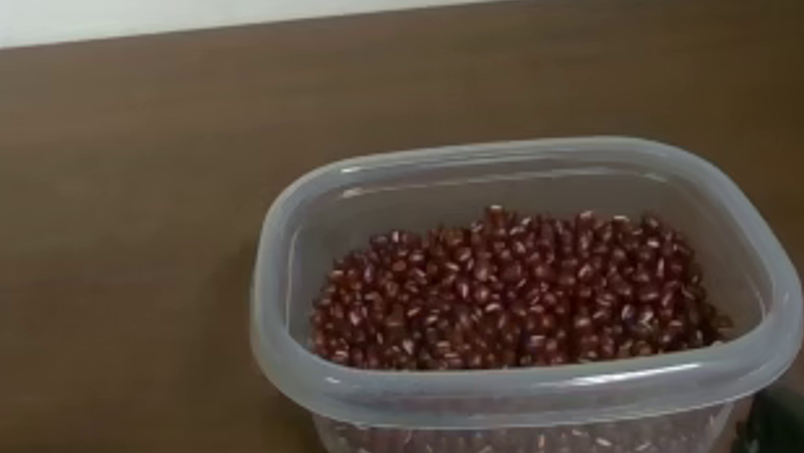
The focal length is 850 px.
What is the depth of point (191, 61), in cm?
58.7
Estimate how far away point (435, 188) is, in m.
0.315
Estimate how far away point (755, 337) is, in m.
0.226
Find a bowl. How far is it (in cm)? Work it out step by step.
Location: (594, 428)
Opposite edges: (254, 340), (801, 301)
Size in pixels = √((801 − 254)² + (340 − 301)²) = 548 px
Actual size ≈ 15.5 cm
Depth = focal length × actual size / size in pixels = 850 × 15.5 / 548 = 24.0 cm
